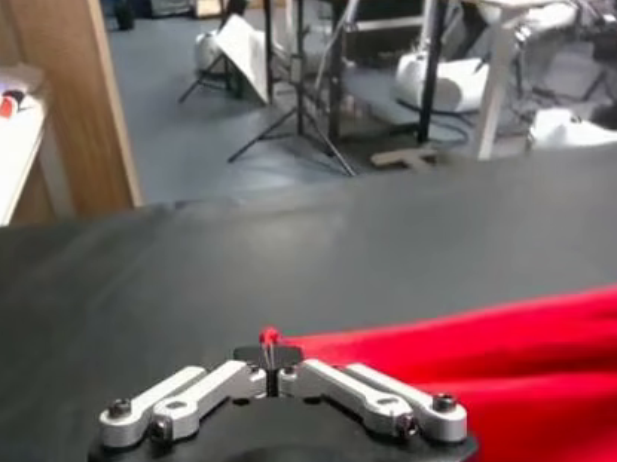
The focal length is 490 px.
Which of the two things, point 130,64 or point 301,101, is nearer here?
point 301,101

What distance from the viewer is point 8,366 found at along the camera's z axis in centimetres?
32.0

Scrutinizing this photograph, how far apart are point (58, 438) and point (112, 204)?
0.79 m

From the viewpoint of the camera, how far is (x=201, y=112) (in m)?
3.00

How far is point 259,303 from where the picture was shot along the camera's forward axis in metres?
0.38

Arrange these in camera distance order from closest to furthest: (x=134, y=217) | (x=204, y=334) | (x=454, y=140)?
(x=204, y=334) → (x=134, y=217) → (x=454, y=140)

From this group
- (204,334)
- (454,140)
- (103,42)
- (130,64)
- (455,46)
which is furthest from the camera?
(130,64)

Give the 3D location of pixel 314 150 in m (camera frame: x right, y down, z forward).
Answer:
(0.023, -0.404, 2.496)

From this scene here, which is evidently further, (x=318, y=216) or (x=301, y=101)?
(x=301, y=101)

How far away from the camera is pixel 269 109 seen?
3.00 m

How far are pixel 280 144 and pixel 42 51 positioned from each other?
1.68m

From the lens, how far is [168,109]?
119.45 inches

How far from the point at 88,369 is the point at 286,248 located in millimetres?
197

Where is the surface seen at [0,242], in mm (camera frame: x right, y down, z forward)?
(-299, 11, 441)

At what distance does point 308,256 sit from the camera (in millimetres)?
438

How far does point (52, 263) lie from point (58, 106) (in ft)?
2.17

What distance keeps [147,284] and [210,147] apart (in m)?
2.24

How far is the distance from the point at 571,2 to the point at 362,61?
245.2cm

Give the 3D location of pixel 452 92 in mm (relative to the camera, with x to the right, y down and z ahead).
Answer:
(772, -749, 2769)

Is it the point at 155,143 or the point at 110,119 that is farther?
the point at 155,143

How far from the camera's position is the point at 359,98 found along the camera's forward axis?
3174 mm

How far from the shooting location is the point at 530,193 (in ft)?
1.76

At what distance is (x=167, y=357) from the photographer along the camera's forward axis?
1.094 ft
